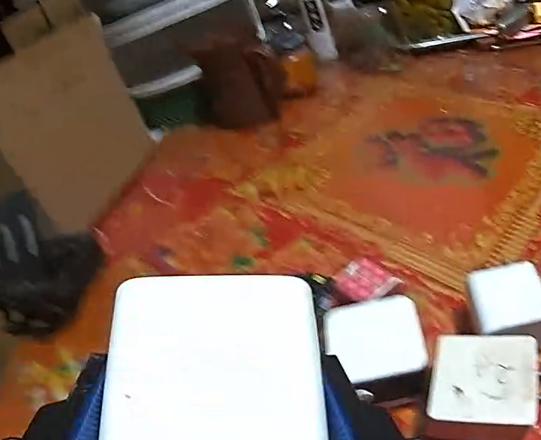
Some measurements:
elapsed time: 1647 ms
Depth comparison between the white charger at (214, 383) and the point at (382, 178): which is farther? Reply in plain English. -> I think the point at (382, 178).
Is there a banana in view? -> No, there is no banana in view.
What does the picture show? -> A blurry view of a patterned cloth-covered surface with white blocky objects in front and assorted items toward the back.
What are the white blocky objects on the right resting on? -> They are resting on the patterned orange-red cloth.
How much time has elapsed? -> 1647 ms have elapsed.
Report the depth value at the point at (331, 373). Answer in cm. Reply in plain English. -> Its depth is about 10.4 cm.
